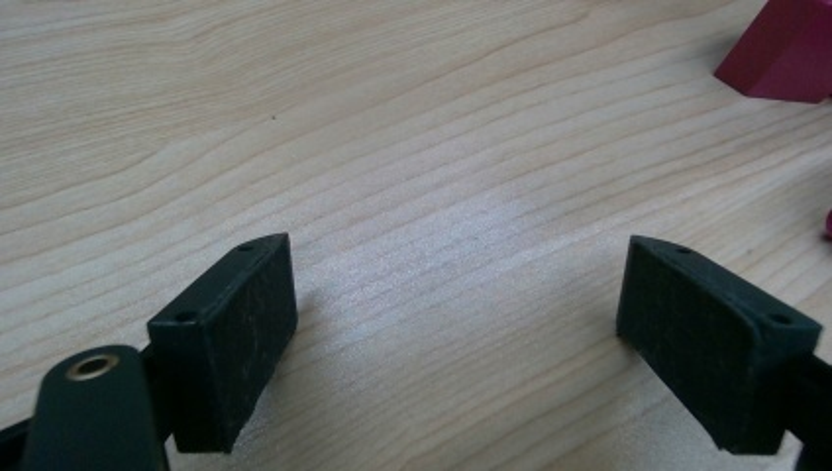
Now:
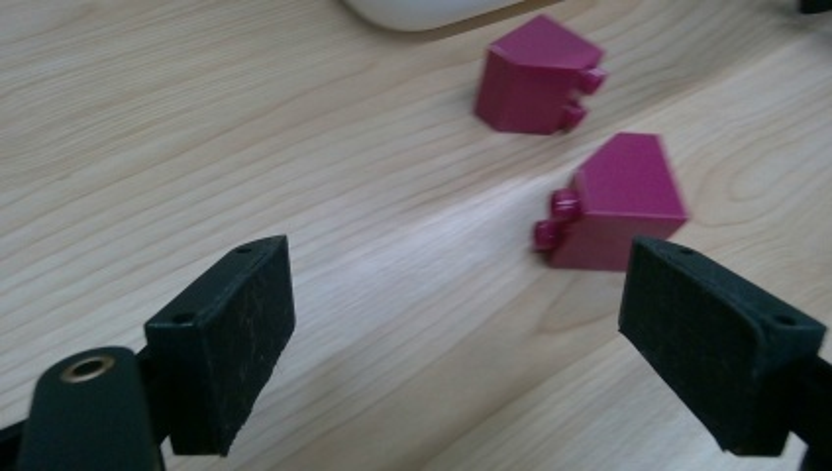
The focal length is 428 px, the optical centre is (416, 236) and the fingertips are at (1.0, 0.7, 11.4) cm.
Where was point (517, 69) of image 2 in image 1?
[803, 16]
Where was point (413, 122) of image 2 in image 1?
[643, 80]
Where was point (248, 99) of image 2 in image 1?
[452, 45]
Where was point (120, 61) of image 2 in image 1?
[315, 1]
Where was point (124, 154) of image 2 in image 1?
[330, 96]
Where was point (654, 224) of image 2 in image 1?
out of view
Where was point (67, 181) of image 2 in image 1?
[277, 121]
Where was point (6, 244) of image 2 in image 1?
[224, 183]
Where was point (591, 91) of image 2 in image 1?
out of view
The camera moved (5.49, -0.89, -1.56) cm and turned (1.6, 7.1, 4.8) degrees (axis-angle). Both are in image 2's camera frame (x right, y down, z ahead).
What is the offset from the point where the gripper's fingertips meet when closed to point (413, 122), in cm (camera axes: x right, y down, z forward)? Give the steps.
Same point in image 1: (643, 80)
Lens distortion: small
With the camera's turn undone = (643, 80) rotated by (-1.6, -7.1, -4.8) degrees = (565, 86)
Shift in x = 565 − 413 = 152 px
Pixels from centre = 565 − 416 = 149 px
Depth = (focal length × move right − pixels from centre × move ahead) / shift = (428 × 5.49 − 149 × (-1.56)) / 152 = (2349.72 − (-232.44)) / 152 = 2582.16 / 152 = 17.0 cm
Right of the camera = (x − centre x) × depth / focal length = (413 − 416) × 17.0 / 428 = -0.1 cm
Down from the camera = (y − centre y) × depth / focal length = (122 − 236) × 17.0 / 428 = -4.5 cm
Offset = (right, down, depth) − fingertips = (-0.1, -4.5, 17.0) − (1.0, 0.7, 11.4) = (-1.1, -5.2, 5.6) cm
Between the fingers? no
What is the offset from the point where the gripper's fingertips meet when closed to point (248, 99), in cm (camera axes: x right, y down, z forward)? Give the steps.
Same point in image 1: (452, 45)
Lens distortion: small
With the camera's turn undone = (452, 45) rotated by (-1.6, -7.1, -4.8) degrees = (383, 59)
Shift in x = 383 − 248 = 135 px
Pixels from centre = 383 − 416 = -33 px
Depth = (focal length × move right − pixels from centre × move ahead) / shift = (428 × 5.49 − (-33) × (-1.56)) / 135 = (2349.72 − 51.48) / 135 = 2298.24 / 135 = 17.0 cm
Right of the camera = (x − centre x) × depth / focal length = (248 − 416) × 17.0 / 428 = -6.7 cm
Down from the camera = (y − centre y) × depth / focal length = (99 − 236) × 17.0 / 428 = -5.4 cm
Offset = (right, down, depth) − fingertips = (-6.7, -5.4, 17.0) − (1.0, 0.7, 11.4) = (-7.7, -6.1, 5.6) cm
Between the fingers? no
